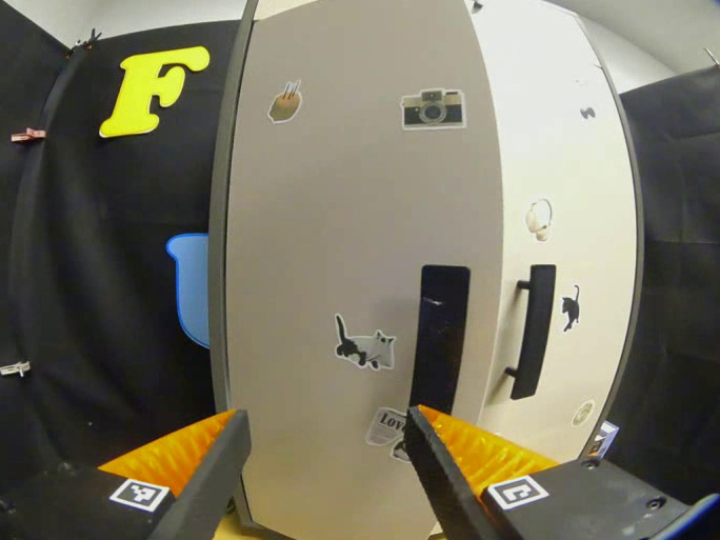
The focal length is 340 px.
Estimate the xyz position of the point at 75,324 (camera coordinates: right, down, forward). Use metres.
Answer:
(-0.706, 0.170, 0.612)

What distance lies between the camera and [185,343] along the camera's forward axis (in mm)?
705

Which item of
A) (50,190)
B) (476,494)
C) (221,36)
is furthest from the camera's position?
(221,36)

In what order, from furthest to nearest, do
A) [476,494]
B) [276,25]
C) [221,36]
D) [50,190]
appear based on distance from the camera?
[221,36] > [50,190] > [276,25] > [476,494]

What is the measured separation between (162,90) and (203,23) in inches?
11.97

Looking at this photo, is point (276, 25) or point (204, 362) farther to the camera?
point (204, 362)

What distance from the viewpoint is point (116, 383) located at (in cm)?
64.9

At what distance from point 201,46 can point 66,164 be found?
52.3cm

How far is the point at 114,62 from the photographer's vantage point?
0.59 meters

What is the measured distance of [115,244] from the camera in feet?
2.11

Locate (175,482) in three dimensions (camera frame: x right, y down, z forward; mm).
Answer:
(-53, 75, 71)

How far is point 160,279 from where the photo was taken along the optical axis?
2.236 ft

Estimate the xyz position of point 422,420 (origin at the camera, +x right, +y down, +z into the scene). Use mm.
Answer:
(29, 74, 132)

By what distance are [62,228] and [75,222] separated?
4.5 centimetres

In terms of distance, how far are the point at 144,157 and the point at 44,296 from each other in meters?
0.49

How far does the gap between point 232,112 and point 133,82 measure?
2.233ft

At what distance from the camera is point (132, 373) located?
0.66m

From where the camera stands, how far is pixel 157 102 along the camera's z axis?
64.7 cm

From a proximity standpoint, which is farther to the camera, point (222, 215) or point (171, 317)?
point (171, 317)

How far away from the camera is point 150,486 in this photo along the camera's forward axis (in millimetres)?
61

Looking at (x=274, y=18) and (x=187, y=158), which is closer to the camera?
(x=274, y=18)

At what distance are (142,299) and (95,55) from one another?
2.876 feet

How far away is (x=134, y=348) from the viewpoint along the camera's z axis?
666 mm
